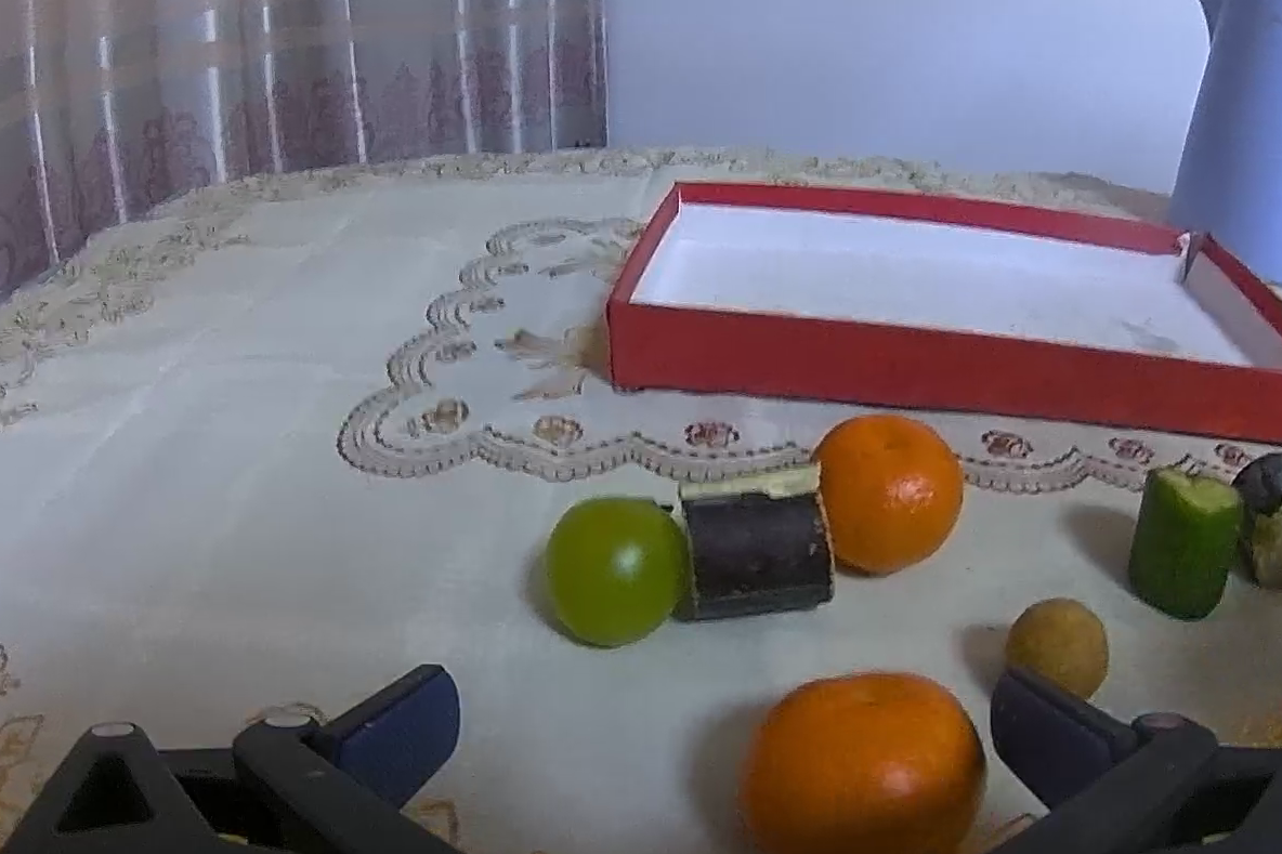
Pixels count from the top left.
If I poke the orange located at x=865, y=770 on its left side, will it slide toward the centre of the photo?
No.
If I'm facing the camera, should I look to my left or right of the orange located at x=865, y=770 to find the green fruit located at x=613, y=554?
Right.
